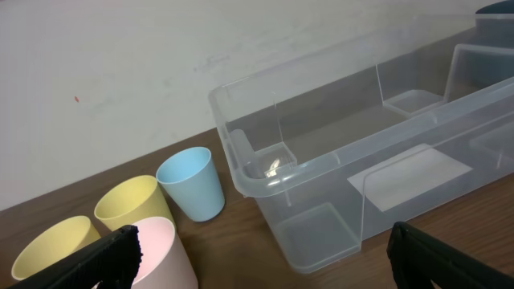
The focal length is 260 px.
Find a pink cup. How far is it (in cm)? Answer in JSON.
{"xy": [166, 272], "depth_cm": 21.9}
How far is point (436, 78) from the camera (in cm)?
43.7
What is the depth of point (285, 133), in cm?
46.9
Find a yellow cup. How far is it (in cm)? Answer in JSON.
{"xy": [136, 193], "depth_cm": 34.8}
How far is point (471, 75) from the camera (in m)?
0.374
